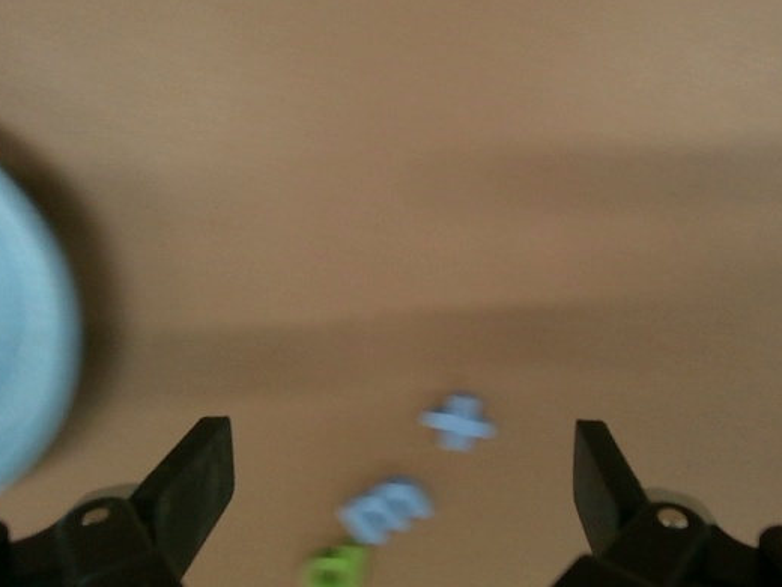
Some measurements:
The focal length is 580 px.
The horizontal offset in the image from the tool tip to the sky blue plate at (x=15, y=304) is 188 millimeters left.
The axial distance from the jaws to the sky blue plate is 108 millimeters.
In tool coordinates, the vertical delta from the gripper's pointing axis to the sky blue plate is 19 millimeters up.
